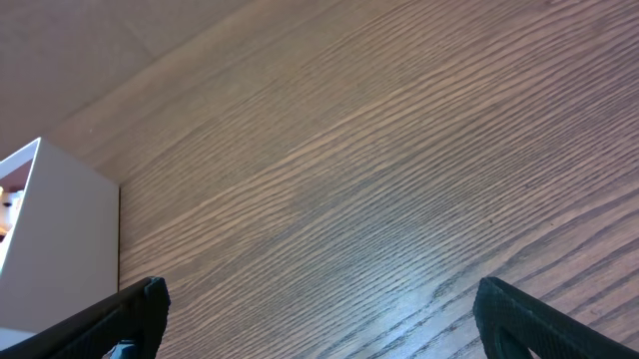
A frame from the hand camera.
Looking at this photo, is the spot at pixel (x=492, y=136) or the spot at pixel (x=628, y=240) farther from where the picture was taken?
the spot at pixel (x=492, y=136)
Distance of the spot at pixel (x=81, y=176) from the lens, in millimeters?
318 millimetres
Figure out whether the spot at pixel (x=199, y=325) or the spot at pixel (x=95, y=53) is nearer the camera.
the spot at pixel (x=199, y=325)
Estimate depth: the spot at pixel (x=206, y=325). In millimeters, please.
233 millimetres
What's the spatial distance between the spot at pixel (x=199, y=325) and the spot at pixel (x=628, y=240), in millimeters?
270 millimetres
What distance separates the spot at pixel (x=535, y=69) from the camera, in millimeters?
253 millimetres
